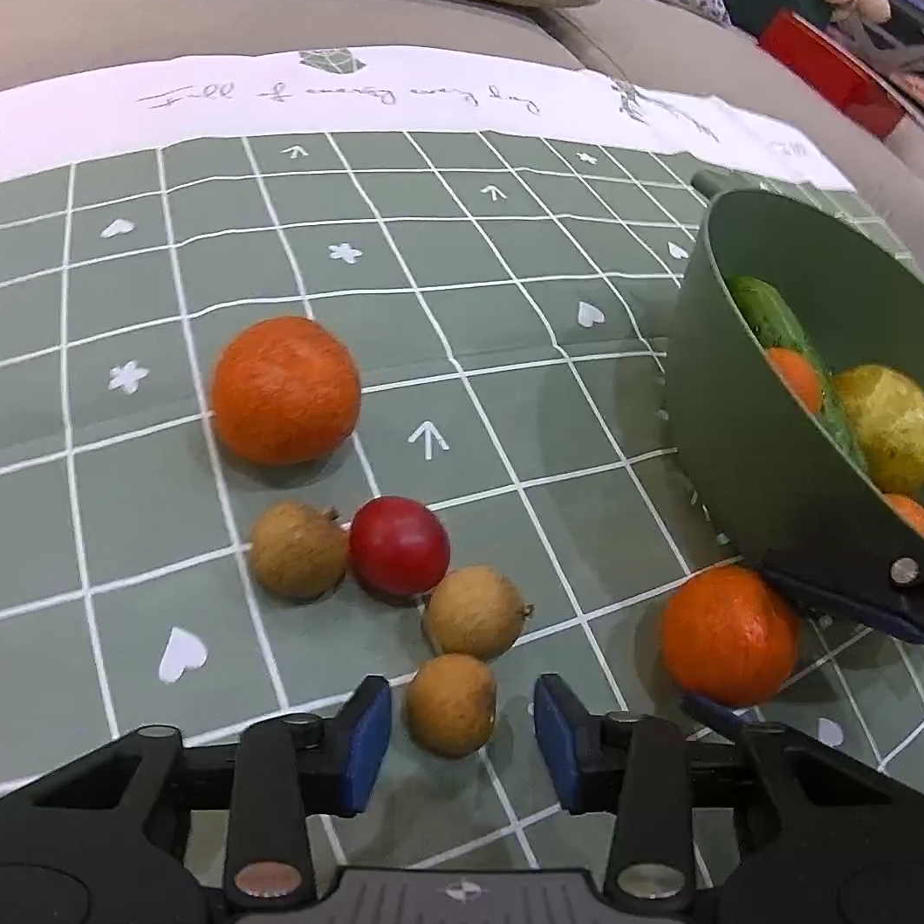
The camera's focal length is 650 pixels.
> Tell me how far into the scene the red fruit at (398, 541) sits, measured from the camera.
0.174 metres
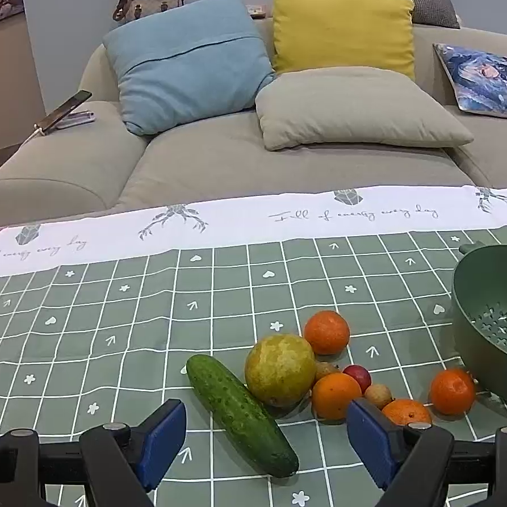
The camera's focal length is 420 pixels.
> Tell me how far into the scene the smooth round orange at (334, 392) sits, measured from the camera.
0.353 metres
